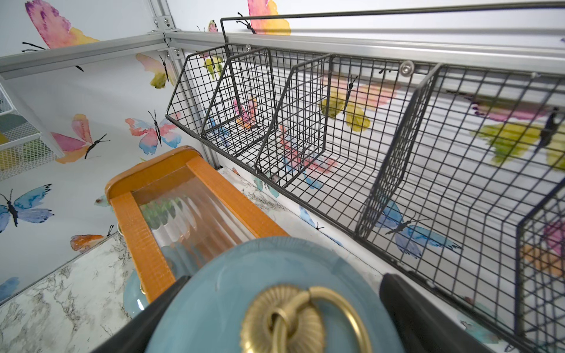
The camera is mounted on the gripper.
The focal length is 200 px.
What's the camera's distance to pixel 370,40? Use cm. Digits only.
22.3
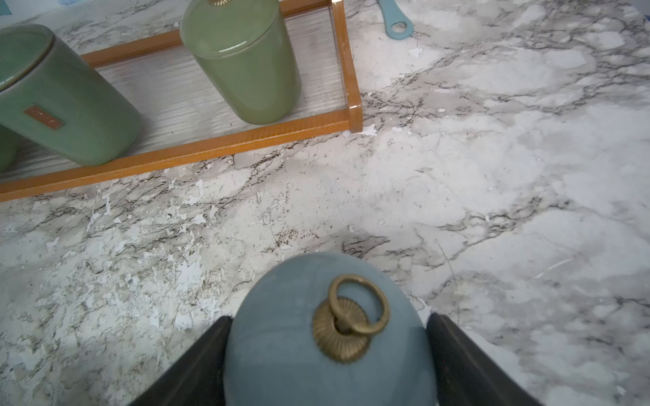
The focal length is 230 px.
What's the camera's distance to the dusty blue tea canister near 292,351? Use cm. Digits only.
7.2
